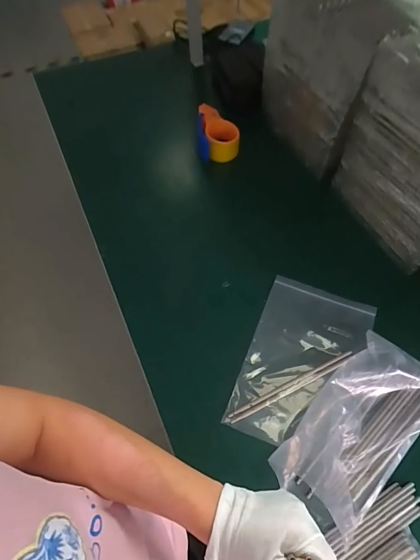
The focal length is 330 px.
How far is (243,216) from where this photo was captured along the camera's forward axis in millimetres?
1031

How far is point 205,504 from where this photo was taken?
0.270 metres

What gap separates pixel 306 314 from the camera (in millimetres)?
598

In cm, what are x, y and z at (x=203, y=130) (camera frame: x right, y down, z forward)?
(-1.1, -33.0, 75.2)

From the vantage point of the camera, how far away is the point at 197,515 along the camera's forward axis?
0.266m

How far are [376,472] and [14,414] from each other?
1.539ft

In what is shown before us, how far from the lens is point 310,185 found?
906 millimetres

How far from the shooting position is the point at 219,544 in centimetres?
25.0

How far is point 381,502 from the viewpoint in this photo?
1.411 feet

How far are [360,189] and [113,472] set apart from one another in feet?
2.109

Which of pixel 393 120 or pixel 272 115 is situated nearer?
pixel 393 120

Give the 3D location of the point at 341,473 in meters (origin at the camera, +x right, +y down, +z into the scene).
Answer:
(0.193, 0.283, 0.445)

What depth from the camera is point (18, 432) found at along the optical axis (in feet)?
0.854

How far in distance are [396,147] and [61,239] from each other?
68.18 inches

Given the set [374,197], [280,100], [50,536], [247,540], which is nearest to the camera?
[50,536]

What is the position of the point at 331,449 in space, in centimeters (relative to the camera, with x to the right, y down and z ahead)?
(18.1, 25.2, 45.7)

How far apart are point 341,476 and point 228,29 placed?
1007 mm

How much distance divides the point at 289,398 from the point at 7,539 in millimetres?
429

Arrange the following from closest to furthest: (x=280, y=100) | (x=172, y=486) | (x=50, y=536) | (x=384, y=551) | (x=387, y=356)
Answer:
(x=50, y=536), (x=172, y=486), (x=384, y=551), (x=387, y=356), (x=280, y=100)

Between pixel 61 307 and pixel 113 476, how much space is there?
64.22 inches

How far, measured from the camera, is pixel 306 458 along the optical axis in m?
0.455

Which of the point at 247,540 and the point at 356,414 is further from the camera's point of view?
the point at 356,414

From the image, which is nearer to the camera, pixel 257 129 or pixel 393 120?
pixel 393 120
